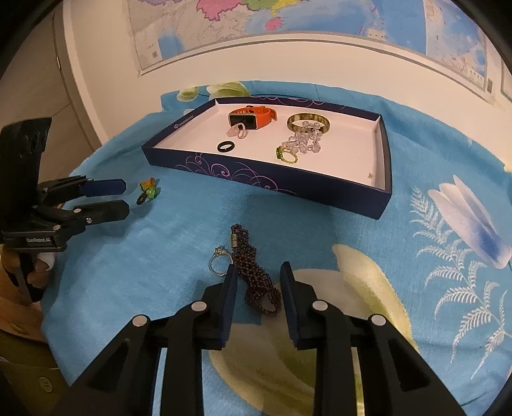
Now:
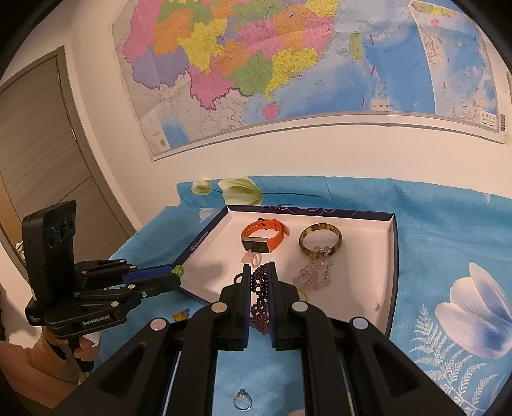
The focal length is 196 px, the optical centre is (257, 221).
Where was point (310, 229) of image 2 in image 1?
[299, 117]
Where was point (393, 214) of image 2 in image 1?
[379, 115]
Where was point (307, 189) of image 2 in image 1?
[296, 92]
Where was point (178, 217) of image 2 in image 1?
[159, 118]
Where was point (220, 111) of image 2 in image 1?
[223, 22]
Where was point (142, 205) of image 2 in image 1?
[119, 128]
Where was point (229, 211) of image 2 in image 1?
[217, 104]
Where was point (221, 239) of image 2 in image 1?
[206, 124]
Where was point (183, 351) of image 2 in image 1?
on the gripper
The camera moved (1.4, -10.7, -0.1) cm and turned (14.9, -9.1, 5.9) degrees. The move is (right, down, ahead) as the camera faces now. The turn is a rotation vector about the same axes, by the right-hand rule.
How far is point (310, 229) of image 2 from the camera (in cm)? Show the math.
In image 1: (299, 117)
Lens distortion: too large to triangulate
Depth ≈ 28.4 cm
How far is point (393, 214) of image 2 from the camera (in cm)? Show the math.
In image 1: (379, 115)
Lens distortion: too large to triangulate
Depth ≈ 21.9 cm
